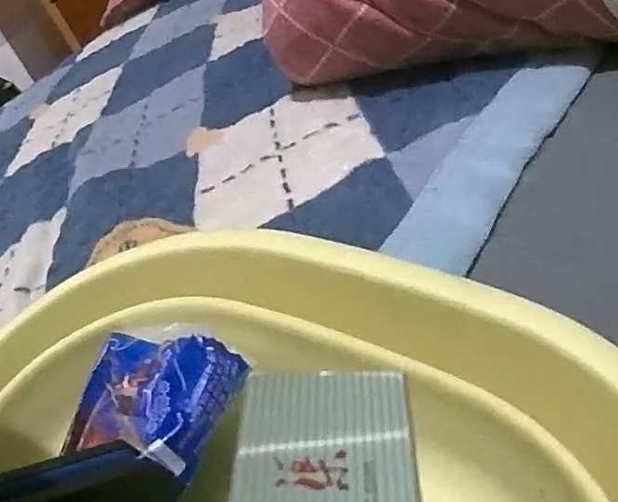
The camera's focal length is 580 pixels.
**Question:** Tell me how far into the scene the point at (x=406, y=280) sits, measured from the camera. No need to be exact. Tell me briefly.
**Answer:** In camera coordinates, the point at (x=406, y=280) has a depth of 6 inches.

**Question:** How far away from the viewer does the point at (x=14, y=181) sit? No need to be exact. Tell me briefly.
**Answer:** Seen from the camera, the point at (x=14, y=181) lies at a depth of 16 inches.

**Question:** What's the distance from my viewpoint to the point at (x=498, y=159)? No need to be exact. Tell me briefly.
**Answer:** The range from the camera to the point at (x=498, y=159) is 9 inches.

